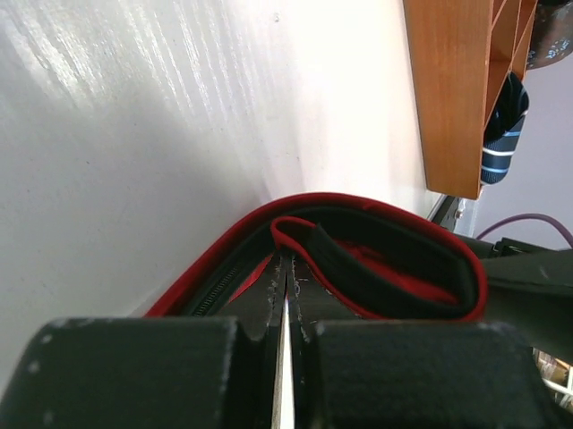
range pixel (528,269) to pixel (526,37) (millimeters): 310
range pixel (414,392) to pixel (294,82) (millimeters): 142
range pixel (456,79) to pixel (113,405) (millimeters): 273
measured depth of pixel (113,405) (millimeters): 30
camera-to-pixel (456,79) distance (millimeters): 243
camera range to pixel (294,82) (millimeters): 152
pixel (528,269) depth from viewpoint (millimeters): 148
